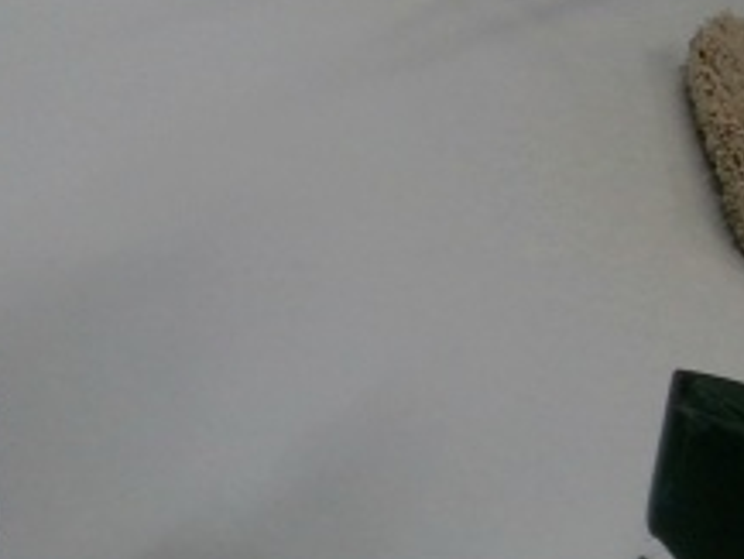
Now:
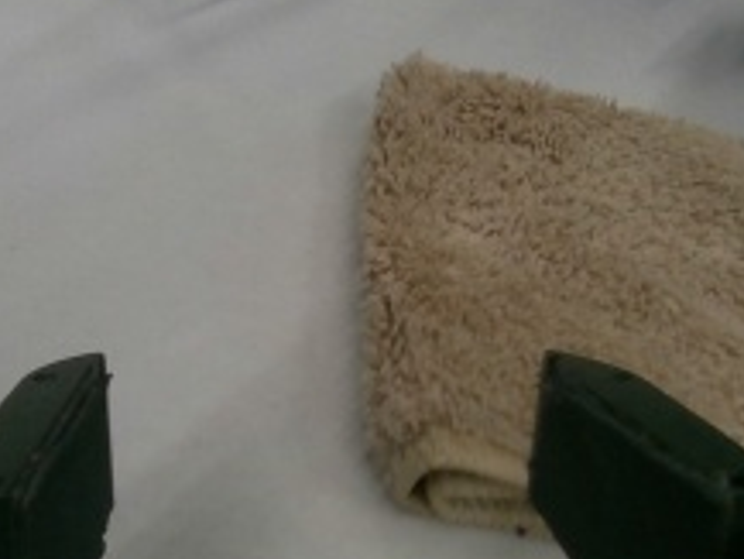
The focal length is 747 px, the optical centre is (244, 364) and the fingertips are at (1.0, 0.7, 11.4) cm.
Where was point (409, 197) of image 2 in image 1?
[743, 91]
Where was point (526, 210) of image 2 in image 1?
out of view
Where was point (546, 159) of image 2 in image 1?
out of view
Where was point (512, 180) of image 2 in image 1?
out of view
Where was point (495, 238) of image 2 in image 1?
out of view
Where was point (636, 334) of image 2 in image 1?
out of view
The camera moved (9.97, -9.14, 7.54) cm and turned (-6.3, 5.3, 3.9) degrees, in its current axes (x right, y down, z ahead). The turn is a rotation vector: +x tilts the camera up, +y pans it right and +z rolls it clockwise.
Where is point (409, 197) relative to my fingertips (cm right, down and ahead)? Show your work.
In image 1: (743, 91)
Lens distortion: small
With the camera's turn undone = (743, 91) rotated by (6.3, -5.3, -3.9) degrees = (648, -20)
Disparity in x = 648 - 409 = 239 px
Pixels from centre = 648 - 244 = 404 px
Depth = (focal length · move right - pixels from centre · move ahead) / disparity = (747 · 9.97 - 404 · 7.54) / 239 = (7447.59 - 3046.16) / 239 = 4401.43 / 239 = 18.4 cm
Right of the camera = (x - centre x) · depth / focal length = (409 - 244) · 18.4 / 747 = 4.1 cm
Down from the camera = (y - centre y) · depth / focal length = (197 - 364) · 18.4 / 747 = -4.1 cm
Offset = (right, down, depth) - fingertips = (4.1, -4.1, 18.4) - (1.0, 0.7, 11.4) = (3.1, -4.8, 7.0) cm
Would closing now pinch that exact spot? no
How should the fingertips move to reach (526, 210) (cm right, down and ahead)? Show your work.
In image 1: out of view, so can't triangulate
Depth ≈ 18.6 cm
Right of the camera = (x - centre x) · depth / focal length = (526 - 244) · 18.6 / 747 = 7.0 cm
Down from the camera = (y - centre y) · depth / focal length = (210 - 364) · 18.6 / 747 = -3.8 cm
Offset = (right, down, depth) - fingertips = (7.0, -3.8, 18.6) - (1.0, 0.7, 11.4) = (6.0, -4.5, 7.2) cm
Would closing now pinch that exact spot? no
